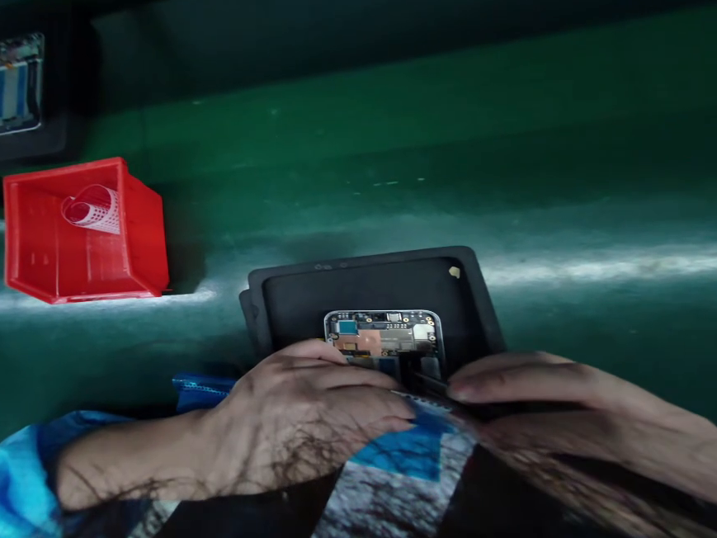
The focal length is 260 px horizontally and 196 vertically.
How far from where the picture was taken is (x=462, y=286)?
0.728 feet

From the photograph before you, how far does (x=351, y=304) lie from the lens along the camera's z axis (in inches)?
8.07

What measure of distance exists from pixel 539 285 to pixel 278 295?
0.203m

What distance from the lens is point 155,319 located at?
0.652 ft

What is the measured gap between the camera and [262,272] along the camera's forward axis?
185 mm

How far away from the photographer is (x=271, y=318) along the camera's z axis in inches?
7.66

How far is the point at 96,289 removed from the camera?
18.6 centimetres

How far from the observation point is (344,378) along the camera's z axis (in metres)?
0.156

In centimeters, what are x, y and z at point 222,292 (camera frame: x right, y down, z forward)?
(-12.0, 3.0, 21.5)

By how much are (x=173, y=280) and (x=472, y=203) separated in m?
0.275

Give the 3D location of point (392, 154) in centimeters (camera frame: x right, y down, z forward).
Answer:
(2.7, -13.5, 25.6)

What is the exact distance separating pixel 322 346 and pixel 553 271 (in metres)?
0.199

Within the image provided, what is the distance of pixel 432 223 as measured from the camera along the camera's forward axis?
0.255 metres

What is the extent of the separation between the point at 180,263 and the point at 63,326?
0.152 metres

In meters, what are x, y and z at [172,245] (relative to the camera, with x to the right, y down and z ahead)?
(-0.175, -0.031, 0.210)

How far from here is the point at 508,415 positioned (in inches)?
5.92

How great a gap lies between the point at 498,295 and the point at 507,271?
0.087 feet

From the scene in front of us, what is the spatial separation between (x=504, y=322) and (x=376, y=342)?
0.367 ft
